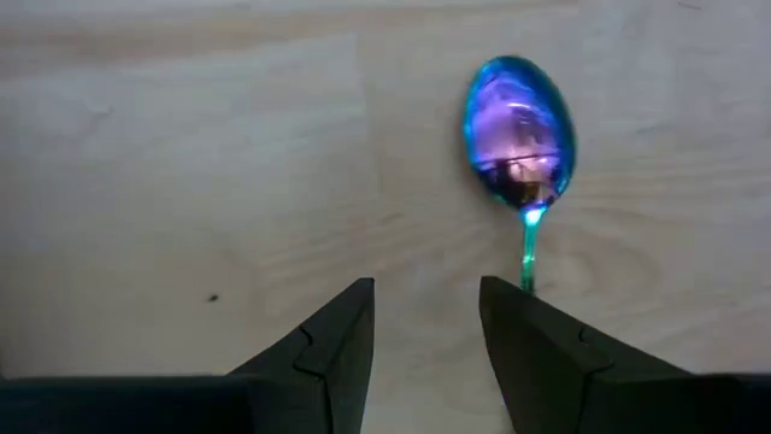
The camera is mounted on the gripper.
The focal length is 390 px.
Is the iridescent blue-purple spoon seen at (519,133) on the gripper's right or left side?
Answer: To grasp the iridescent blue-purple spoon seen at (519,133), the jaws have to slide right.
In image space from the wrist cam, does the gripper go up or down toward the iridescent blue-purple spoon seen at (519,133)?
Answer: From the wrist cam's viewpoint, getting the tool on the iridescent blue-purple spoon seen at (519,133) means going up.
